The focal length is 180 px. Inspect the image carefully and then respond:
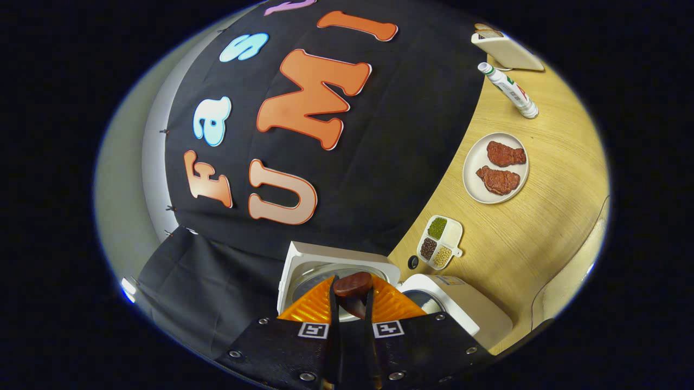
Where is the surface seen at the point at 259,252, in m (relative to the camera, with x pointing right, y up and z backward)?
(-0.465, -0.321, -0.781)

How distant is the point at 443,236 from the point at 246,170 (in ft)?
2.55

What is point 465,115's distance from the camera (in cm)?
48.8

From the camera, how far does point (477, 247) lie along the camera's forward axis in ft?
1.07

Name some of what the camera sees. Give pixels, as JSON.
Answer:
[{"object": "table", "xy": [542, 238]}]

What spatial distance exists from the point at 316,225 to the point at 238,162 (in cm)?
47.8

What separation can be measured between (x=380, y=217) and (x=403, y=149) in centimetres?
36.0

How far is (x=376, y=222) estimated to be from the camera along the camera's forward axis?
79.5 cm

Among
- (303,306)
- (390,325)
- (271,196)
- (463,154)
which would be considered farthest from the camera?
(271,196)

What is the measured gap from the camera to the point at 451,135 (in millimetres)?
543

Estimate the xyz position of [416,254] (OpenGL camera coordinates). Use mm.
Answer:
(240, -229, -560)

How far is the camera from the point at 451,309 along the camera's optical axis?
0.560ft

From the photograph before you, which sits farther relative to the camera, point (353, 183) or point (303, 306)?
point (353, 183)

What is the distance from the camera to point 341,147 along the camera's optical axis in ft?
1.92

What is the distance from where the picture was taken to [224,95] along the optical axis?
0.42 m

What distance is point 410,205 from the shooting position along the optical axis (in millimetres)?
735

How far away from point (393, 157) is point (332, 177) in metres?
0.25
